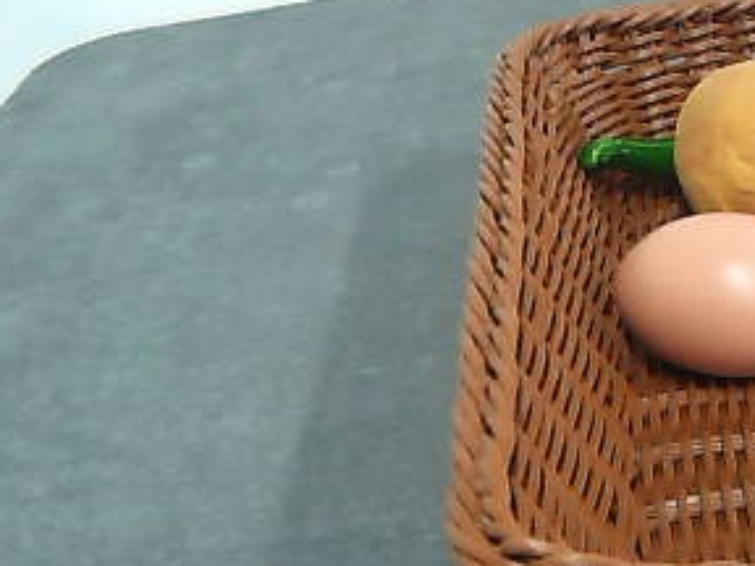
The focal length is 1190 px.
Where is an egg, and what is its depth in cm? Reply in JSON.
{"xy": [732, 294], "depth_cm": 30.0}
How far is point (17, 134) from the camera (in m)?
0.61
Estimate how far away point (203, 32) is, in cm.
70.2
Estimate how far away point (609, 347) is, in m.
0.33
